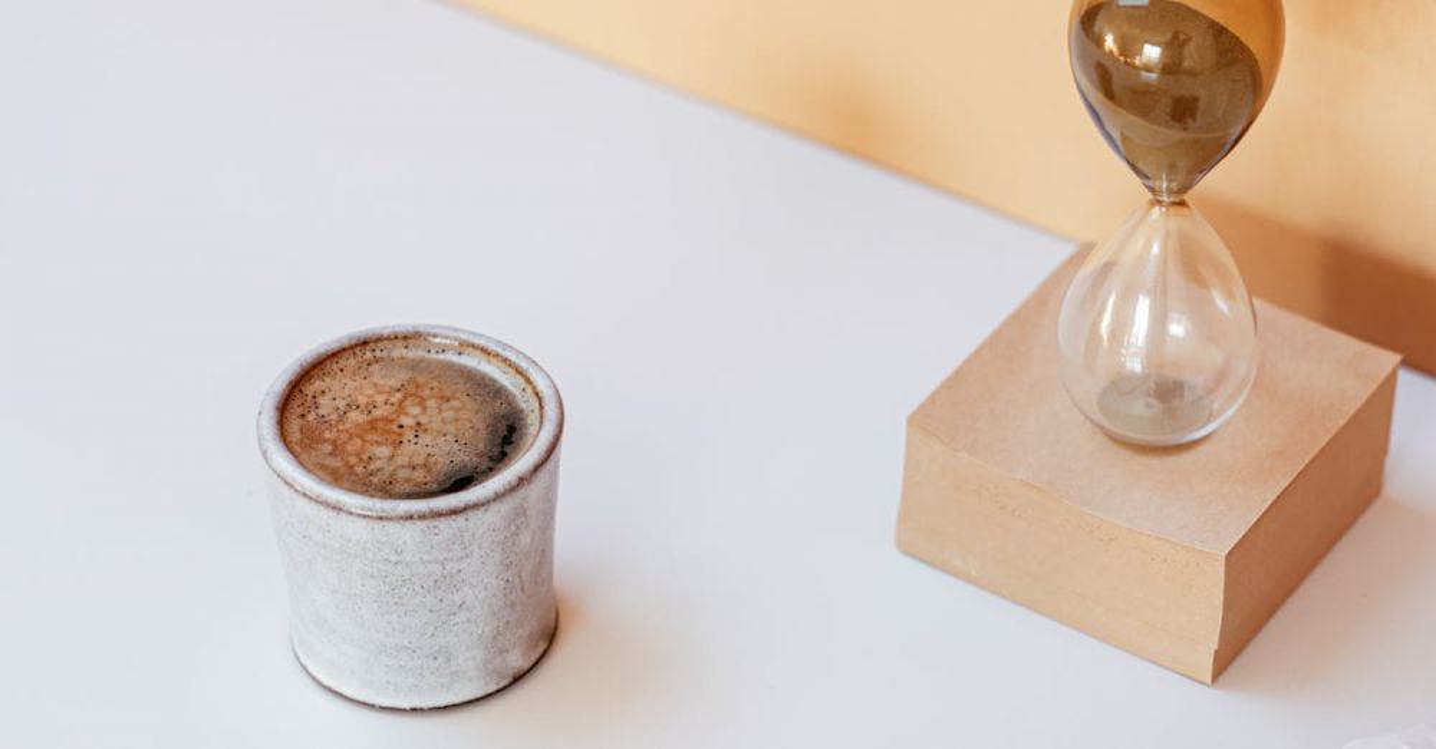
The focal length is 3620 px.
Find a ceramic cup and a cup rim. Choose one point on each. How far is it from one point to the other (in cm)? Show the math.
Ceramic cup: pixel (420, 558), depth: about 93.8 cm
Cup rim: pixel (422, 505), depth: about 92.7 cm
Offset in the image plane: about 1.4 cm
Depth offset = 93.8 - 92.7 = 1.1 cm
Total distance = sqrt(offset in the image plane^2 + depth offset^2) = sqrt(1.4^2 + 1.1^2) = 1.8 cm
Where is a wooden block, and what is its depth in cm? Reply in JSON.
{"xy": [1139, 502], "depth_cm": 99.5}
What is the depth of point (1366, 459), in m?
1.05
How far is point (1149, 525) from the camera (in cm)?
98.6
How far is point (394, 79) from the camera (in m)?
1.24
